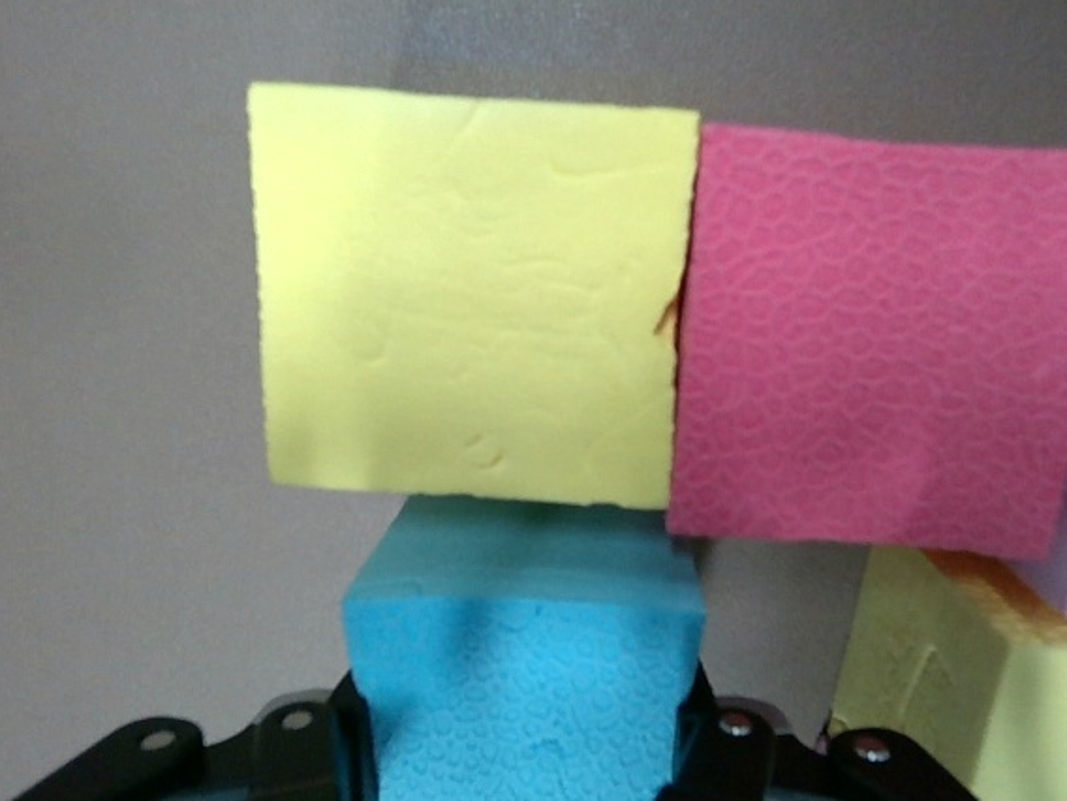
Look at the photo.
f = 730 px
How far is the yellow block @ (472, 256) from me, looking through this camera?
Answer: 10.3 centimeters
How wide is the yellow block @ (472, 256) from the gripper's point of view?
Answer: 5.9 centimeters
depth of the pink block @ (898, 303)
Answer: 10.2 centimeters
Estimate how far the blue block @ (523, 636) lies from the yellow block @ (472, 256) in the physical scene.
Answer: 5.8 centimeters
